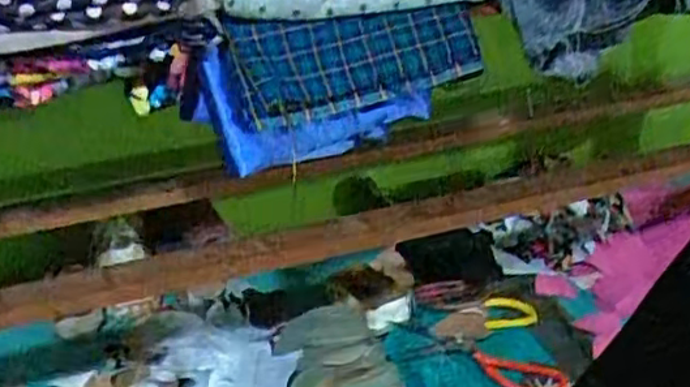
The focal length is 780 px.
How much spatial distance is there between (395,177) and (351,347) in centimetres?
26.6

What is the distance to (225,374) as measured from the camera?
92.4 cm

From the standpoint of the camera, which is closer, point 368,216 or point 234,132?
point 234,132

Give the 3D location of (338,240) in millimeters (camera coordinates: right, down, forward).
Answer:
(-7, 48, 794)

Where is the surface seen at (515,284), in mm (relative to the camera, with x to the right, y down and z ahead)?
(231, 124, 1065)

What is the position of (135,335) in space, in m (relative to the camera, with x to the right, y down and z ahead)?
(-0.273, 0.185, 1.008)

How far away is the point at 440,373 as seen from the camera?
0.917 m

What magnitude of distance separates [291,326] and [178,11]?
51.6cm

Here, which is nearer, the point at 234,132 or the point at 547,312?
the point at 234,132

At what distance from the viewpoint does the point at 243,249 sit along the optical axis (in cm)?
74.7

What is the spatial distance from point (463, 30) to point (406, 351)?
0.437m

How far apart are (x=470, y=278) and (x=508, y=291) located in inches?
2.13

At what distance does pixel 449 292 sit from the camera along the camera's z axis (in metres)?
1.054

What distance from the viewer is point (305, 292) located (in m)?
1.055

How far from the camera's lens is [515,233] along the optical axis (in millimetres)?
1091

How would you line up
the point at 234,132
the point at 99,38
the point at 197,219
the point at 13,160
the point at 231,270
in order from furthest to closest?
1. the point at 197,219
2. the point at 13,160
3. the point at 231,270
4. the point at 234,132
5. the point at 99,38

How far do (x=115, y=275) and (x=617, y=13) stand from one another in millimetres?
504

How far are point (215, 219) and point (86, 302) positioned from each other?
11.50 inches

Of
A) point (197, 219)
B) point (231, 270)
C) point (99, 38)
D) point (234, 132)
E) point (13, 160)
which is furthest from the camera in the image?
point (197, 219)

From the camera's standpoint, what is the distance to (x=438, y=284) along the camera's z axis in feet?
3.513

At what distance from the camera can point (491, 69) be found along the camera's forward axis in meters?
0.669

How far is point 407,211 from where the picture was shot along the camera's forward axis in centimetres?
79.1

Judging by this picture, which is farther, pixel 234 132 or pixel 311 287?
pixel 311 287
